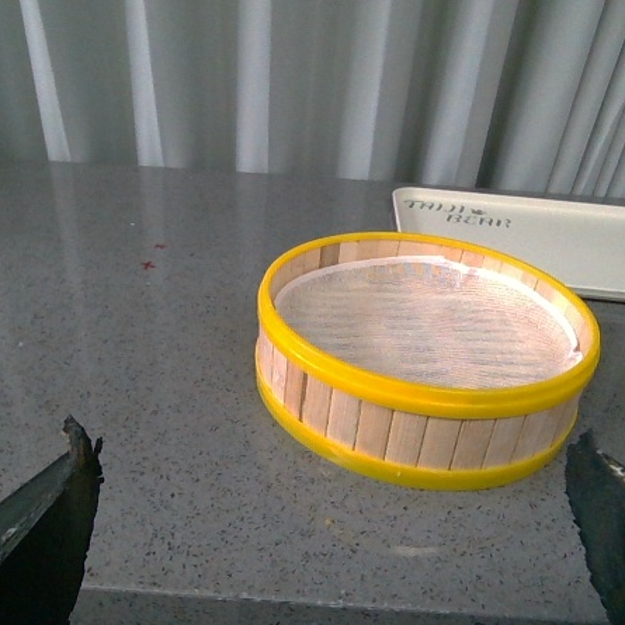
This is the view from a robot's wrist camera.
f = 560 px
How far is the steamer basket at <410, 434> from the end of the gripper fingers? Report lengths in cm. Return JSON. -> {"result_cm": 20.3}
